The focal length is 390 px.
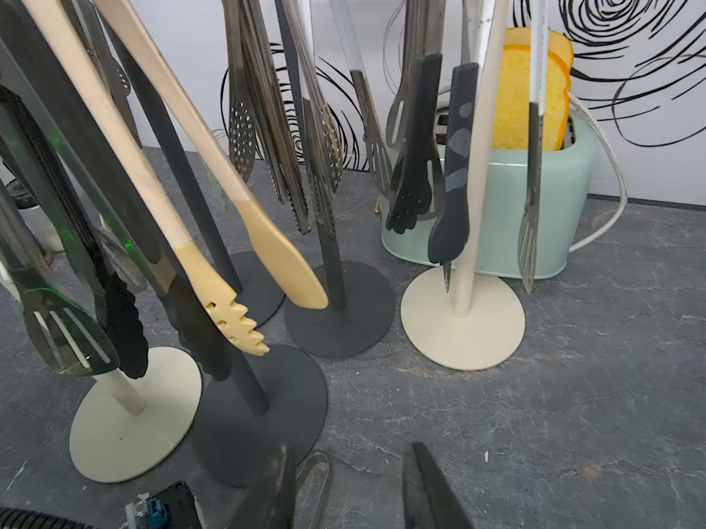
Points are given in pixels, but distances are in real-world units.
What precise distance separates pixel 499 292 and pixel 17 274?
0.447m

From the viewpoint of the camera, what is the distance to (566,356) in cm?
41.8

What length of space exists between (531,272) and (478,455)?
0.553ft

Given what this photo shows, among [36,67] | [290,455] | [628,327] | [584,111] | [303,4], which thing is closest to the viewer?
[290,455]

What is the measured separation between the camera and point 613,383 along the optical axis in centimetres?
39.4

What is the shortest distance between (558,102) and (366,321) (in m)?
0.296

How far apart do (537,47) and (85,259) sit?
27.6 cm

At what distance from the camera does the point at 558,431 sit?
0.372 meters

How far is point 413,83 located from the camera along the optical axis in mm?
249

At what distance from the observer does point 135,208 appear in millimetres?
189

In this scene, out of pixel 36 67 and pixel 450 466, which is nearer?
pixel 36 67

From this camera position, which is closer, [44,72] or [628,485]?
[44,72]

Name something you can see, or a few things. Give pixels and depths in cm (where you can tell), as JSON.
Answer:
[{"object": "mint-green toaster", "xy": [554, 209], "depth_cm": 39.9}, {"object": "yellow bread slice", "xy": [520, 88]}]

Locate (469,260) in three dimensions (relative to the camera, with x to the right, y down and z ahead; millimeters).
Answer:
(117, -5, 395)

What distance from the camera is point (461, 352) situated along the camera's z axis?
43.1 centimetres

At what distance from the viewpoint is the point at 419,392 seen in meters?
0.411

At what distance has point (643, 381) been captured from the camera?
392 millimetres

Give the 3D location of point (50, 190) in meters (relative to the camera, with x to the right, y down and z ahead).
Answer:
(-0.141, -0.032, 0.176)
